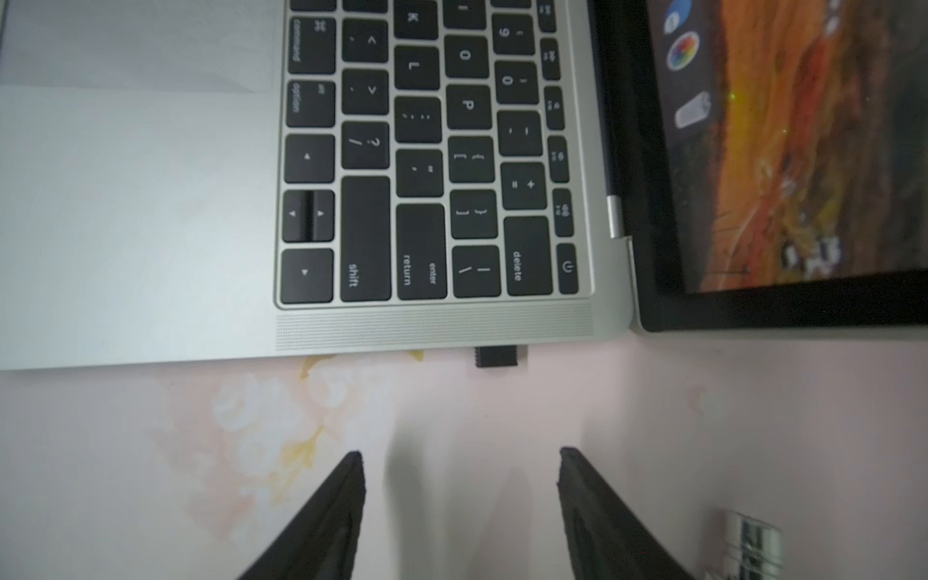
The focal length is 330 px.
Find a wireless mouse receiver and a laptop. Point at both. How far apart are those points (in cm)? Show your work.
Wireless mouse receiver: at (495, 357), depth: about 11.3 cm
Laptop: at (151, 225), depth: about 10.5 cm
Offset in the image plane: about 12.0 cm
Depth offset = 11.3 - 10.5 = 0.8 cm
Total distance = sqrt(offset in the image plane^2 + depth offset^2) = sqrt(12.0^2 + 0.8^2) = 12.0 cm
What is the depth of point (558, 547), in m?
0.114
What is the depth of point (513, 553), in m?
0.113
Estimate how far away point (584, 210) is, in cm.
12.1
